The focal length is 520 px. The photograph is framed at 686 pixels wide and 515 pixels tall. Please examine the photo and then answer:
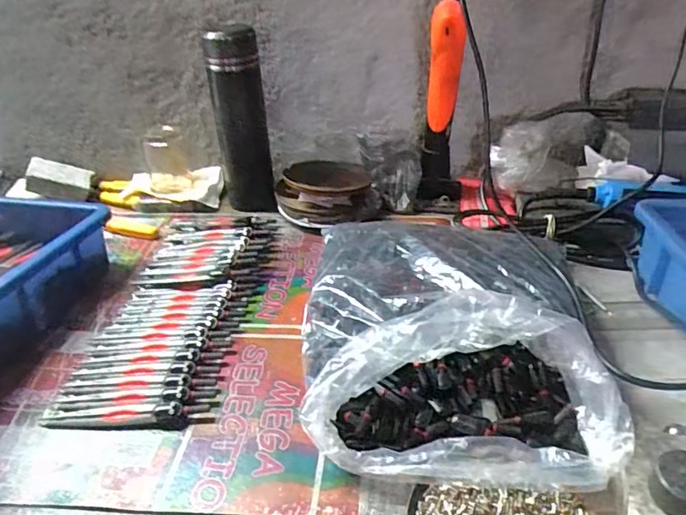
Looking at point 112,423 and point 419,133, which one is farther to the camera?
point 419,133

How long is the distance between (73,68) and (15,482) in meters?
0.538

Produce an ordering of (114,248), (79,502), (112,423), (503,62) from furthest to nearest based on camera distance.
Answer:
1. (503,62)
2. (114,248)
3. (112,423)
4. (79,502)

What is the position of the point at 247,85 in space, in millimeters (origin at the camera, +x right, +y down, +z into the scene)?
(-116, -209, 639)

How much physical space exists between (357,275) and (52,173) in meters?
0.470

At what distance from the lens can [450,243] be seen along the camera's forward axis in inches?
20.25

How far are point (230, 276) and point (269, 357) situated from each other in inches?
4.53

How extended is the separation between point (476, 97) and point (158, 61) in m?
0.438

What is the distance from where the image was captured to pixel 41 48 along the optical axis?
2.277 ft

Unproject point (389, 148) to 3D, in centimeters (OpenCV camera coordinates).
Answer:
(6.5, -15.1, 72.6)

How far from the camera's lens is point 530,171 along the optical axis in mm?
649

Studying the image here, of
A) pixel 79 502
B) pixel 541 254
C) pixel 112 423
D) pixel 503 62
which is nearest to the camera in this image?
pixel 79 502

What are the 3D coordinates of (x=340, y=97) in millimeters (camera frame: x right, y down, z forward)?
(-3, -215, 704)

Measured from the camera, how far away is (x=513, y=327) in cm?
37.8

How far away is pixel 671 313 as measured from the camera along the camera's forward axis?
491 millimetres

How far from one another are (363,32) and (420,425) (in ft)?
1.605

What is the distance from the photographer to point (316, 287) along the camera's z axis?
0.500 meters

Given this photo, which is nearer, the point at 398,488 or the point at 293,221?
the point at 398,488

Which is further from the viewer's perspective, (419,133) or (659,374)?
(419,133)

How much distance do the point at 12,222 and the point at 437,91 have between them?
1.686 ft

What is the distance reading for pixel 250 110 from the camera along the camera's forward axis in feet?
2.139

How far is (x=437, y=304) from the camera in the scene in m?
0.383

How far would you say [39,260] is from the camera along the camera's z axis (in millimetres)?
483
